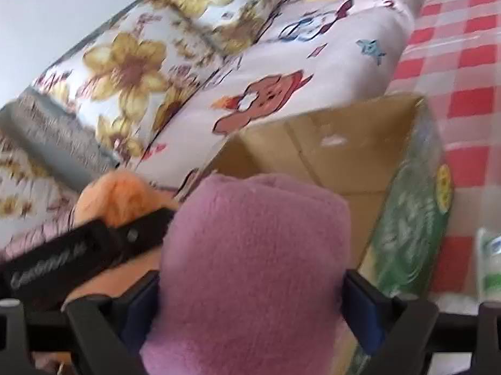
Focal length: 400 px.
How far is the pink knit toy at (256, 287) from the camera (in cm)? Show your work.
True size ≈ 5.4 cm
Edge pixels: (160, 268), (340, 304)
Size in the image = √((340 − 160)² + (304 − 268)²) = 184 px
Depth = focal length × true size ÷ size in the image = 400 × 5.4 ÷ 184 = 11.7 cm
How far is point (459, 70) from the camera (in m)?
0.44
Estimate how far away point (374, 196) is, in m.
0.36
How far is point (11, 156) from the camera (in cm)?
87.0
